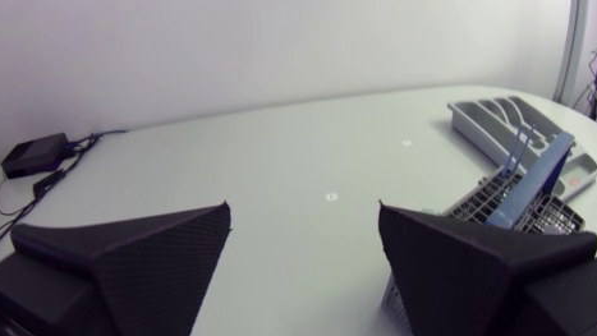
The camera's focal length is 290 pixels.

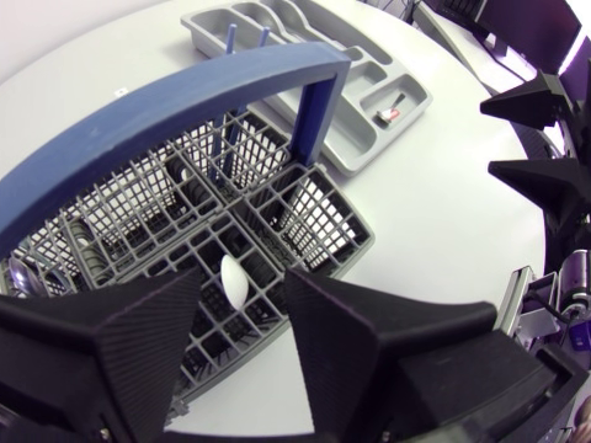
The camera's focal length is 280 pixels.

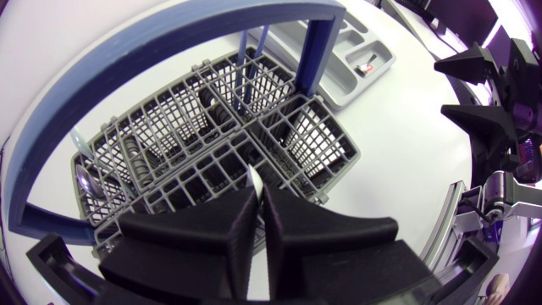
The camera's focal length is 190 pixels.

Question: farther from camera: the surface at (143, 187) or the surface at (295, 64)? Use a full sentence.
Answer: Between the surface at (143, 187) and the surface at (295, 64), the one lying at greater depth is the surface at (295, 64).

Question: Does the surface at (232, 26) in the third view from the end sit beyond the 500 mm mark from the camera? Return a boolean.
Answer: true

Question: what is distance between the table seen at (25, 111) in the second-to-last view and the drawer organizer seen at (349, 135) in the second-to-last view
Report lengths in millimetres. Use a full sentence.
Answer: The actual distance between the table seen at (25, 111) in the second-to-last view and the drawer organizer seen at (349, 135) in the second-to-last view is close to 507 mm.

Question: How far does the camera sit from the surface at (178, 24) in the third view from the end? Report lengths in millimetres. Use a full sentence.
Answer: Looking through the camera, the surface at (178, 24) in the third view from the end is about 591 mm away.

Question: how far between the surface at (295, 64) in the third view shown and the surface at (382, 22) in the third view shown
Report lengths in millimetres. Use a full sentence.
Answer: The surface at (382, 22) in the third view shown lies at a distance from the surface at (295, 64) in the third view shown of about 537 mm.

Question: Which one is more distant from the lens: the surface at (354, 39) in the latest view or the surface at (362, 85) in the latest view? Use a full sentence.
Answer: As for the surface at (354, 39) in the latest view and the surface at (362, 85) in the latest view, the farther away is the surface at (354, 39) in the latest view.

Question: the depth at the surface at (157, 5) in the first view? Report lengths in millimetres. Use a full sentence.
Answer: As far as I can tell, the surface at (157, 5) in the first view is 549 mm from the camera.

